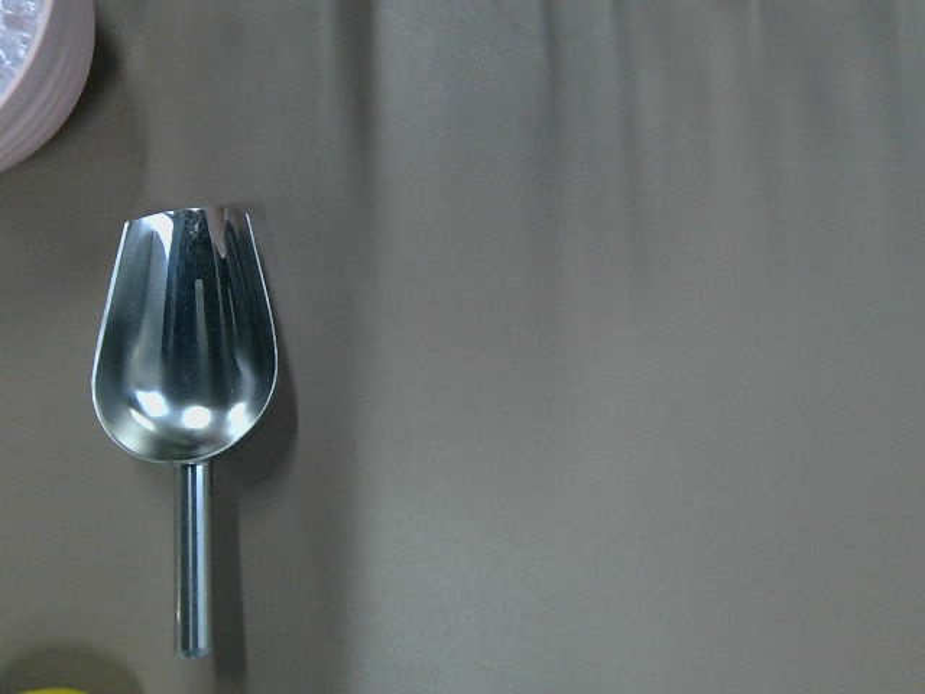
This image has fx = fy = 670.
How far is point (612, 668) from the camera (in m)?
0.380
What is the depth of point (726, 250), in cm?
38.7
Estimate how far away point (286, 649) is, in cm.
38.2
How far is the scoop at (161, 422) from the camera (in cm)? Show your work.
Real size ≈ 7.5 cm
Endpoints: (96, 409), (240, 438)
Size in the image = √((240 - 96)² + (438 - 409)²) = 147 px
Depth = focal length · real size / size in the image = 670 · 7.5 / 147 = 34.2 cm
